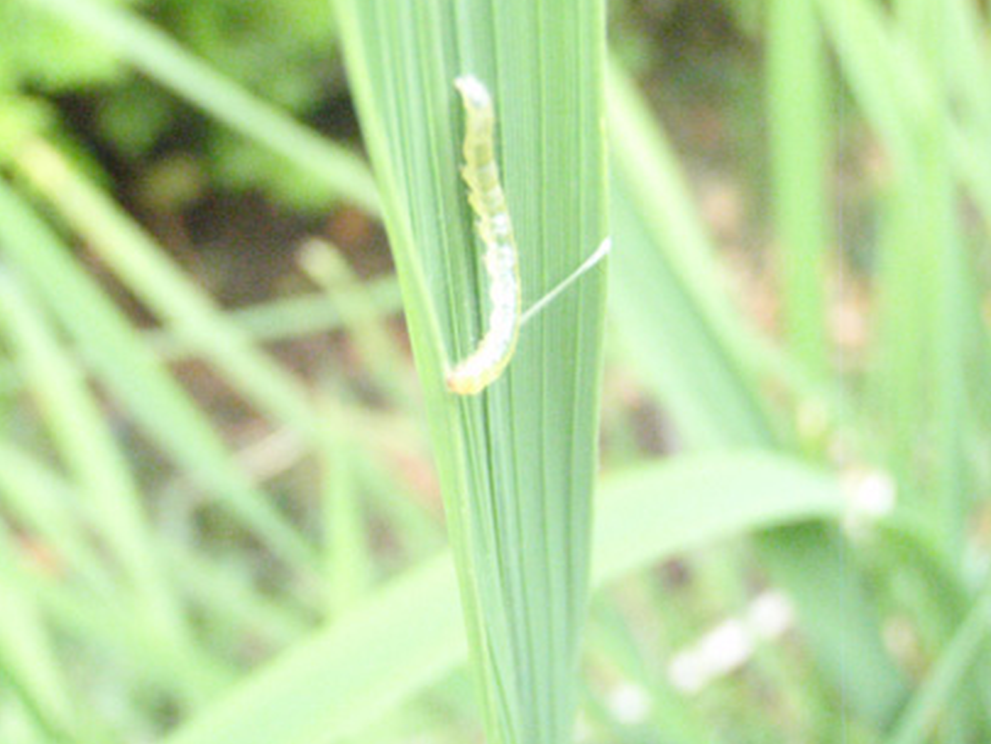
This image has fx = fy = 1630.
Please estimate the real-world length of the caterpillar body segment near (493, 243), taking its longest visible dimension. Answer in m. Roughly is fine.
0.02 metres.
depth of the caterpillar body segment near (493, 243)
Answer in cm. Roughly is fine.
11 centimetres.
